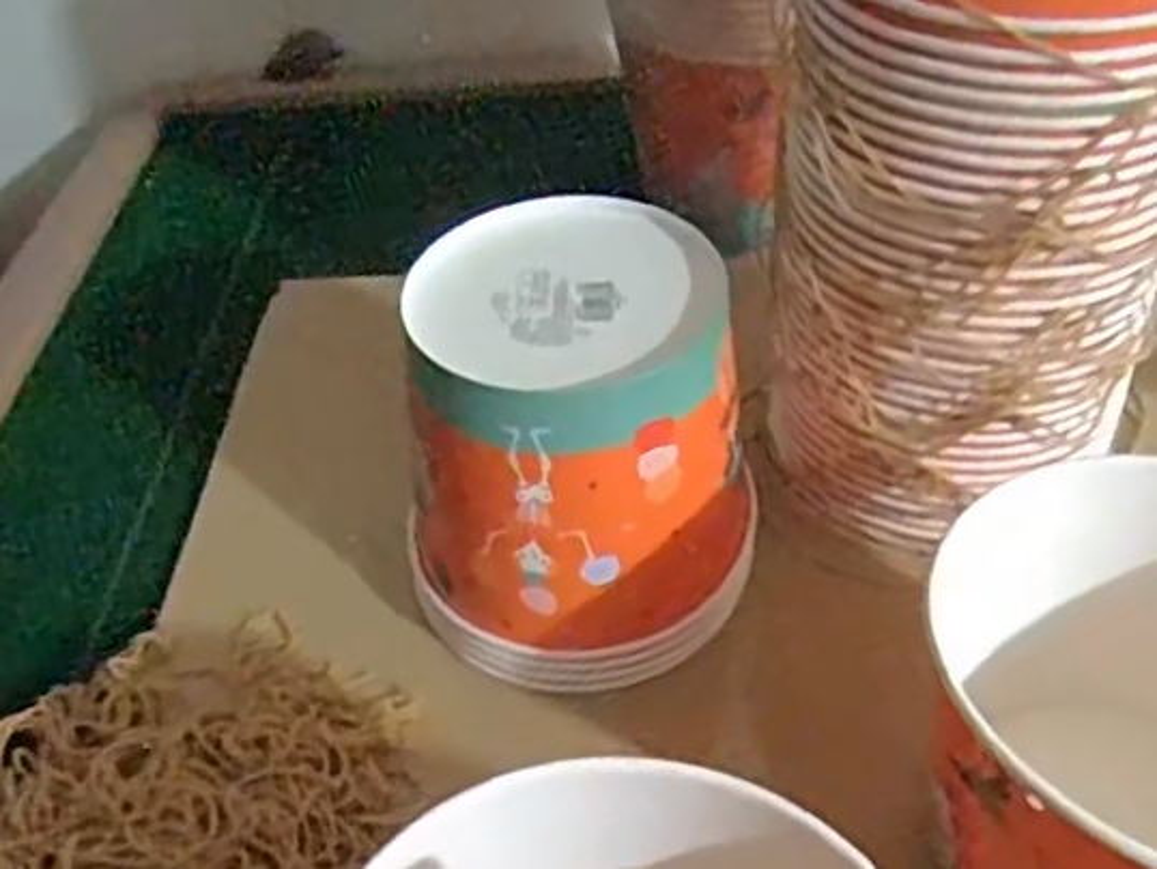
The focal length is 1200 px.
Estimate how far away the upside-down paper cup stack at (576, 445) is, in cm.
52.3
